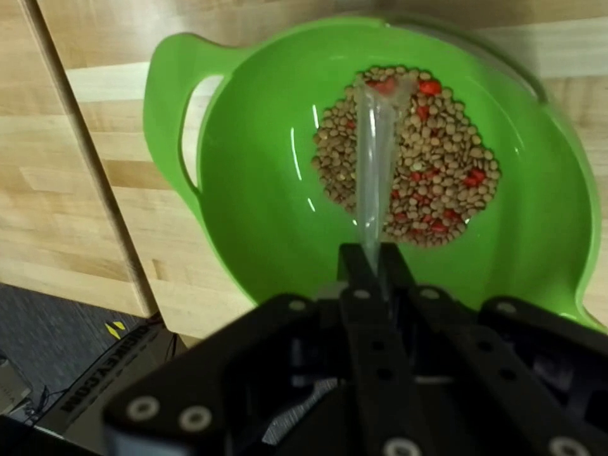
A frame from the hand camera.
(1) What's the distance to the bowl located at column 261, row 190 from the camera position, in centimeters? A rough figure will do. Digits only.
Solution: 28
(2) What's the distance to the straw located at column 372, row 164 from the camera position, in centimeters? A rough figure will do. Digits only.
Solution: 16
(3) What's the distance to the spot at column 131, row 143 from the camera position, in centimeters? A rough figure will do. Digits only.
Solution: 38
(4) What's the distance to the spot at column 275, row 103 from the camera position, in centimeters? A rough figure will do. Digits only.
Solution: 25
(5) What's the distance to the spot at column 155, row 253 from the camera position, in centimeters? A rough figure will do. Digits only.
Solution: 44
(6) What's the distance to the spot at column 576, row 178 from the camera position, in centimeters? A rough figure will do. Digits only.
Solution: 17
